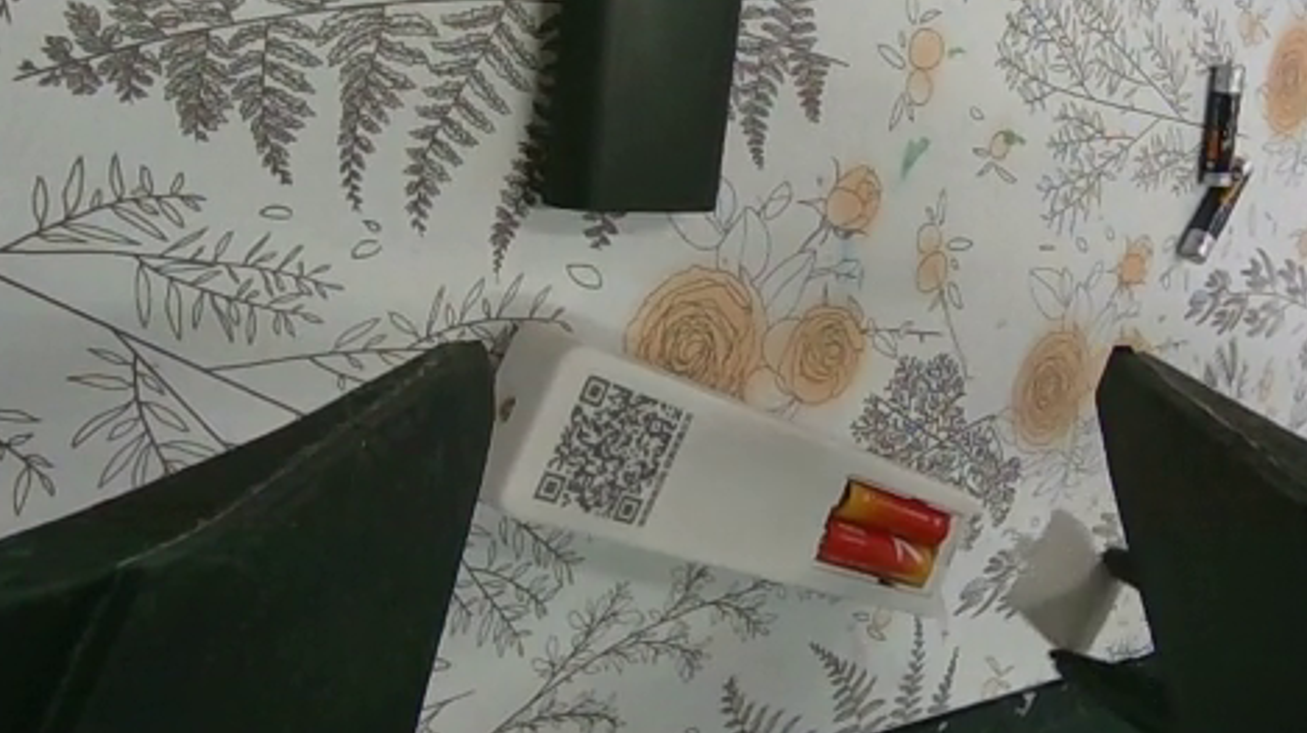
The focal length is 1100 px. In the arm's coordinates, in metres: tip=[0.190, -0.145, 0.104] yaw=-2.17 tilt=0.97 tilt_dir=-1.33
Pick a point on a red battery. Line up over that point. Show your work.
Red battery: at (862, 550)
Spot straight below the gripper: (483, 262)
Error right in the picture: about 0.086 m
Error up in the picture: about -0.084 m
Picture right, in the arm's axes = (cos(yaw), sin(yaw)) = (cos(-2.17), sin(-2.17)) = (-0.564, -0.826)
Picture up, in the arm's axes = (-sin(yaw), cos(yaw)) = (0.826, -0.564)
Move = error right * picture right + error up * picture up = 0.086 * (-0.564, -0.826) + (-0.084) * (0.826, -0.564) = (-0.118, -0.024) m
New position = tip + move = (0.190, -0.145) + (-0.118, -0.024) = (0.072, -0.169) m
Length of the move = sqrt((-0.118)^2 + (-0.024)^2) = 0.120 m
Lined up already (within 0.02 m)? 0.120 >= 0.02, so no
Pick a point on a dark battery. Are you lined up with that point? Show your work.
Dark battery: at (1227, 76)
Spot straight below the gripper: (483, 262)
Error right in the picture: about 0.274 m
Error up in the picture: about 0.025 m
Picture right, in the arm's axes = (cos(yaw), sin(yaw)) = (cos(-2.17), sin(-2.17)) = (-0.564, -0.826)
Picture up, in the arm's axes = (-sin(yaw), cos(yaw)) = (0.826, -0.564)
Move = error right * picture right + error up * picture up = 0.274 * (-0.564, -0.826) + 0.025 * (0.826, -0.564) = (-0.134, -0.240) m
New position = tip + move = (0.190, -0.145) + (-0.134, -0.240) = (0.056, -0.385) m
Length of the move = sqrt((-0.134)^2 + (-0.240)^2) = 0.275 m
Lined up (within 0.02 m)? 0.275 >= 0.02, so no
